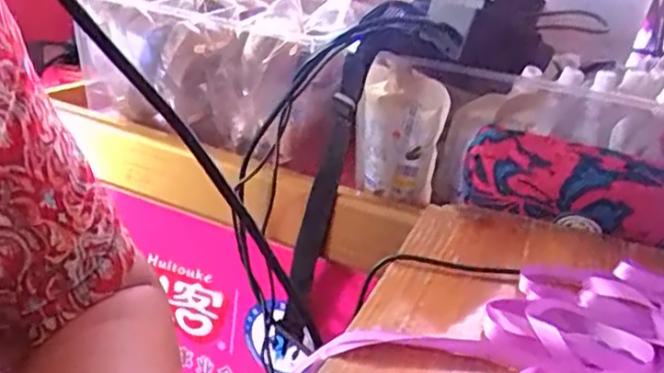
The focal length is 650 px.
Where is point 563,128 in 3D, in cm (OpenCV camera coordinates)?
(18.9, -4.8, 53.5)

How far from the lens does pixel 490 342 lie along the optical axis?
13.37 inches

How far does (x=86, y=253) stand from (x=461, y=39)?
36.7 cm

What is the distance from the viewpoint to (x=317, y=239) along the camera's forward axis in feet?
1.962

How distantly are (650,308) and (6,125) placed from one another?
32.7cm

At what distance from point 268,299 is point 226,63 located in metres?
0.241

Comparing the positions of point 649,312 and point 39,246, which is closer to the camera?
point 39,246

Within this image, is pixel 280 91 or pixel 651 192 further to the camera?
pixel 280 91

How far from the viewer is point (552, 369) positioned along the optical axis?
1.034 feet

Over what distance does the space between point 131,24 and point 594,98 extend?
0.454m

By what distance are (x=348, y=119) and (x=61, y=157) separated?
31.9 cm

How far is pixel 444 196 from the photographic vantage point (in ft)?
1.982

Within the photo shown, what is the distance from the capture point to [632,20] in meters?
0.722

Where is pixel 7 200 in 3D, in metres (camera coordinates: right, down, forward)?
(-0.119, 0.005, 0.241)

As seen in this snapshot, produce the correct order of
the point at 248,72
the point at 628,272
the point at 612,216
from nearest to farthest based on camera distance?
the point at 628,272, the point at 612,216, the point at 248,72

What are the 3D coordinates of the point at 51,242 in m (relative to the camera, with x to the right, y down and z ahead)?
(-0.112, 0.022, 0.260)

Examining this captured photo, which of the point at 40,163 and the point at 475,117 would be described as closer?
the point at 40,163

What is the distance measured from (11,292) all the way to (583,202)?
0.390 metres

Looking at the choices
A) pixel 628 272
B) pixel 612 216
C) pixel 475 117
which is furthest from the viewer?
pixel 475 117

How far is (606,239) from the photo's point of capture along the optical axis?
1.603 feet

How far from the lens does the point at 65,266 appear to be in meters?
0.267

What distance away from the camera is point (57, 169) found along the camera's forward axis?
0.863 feet

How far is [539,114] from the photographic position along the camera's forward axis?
21.39 inches
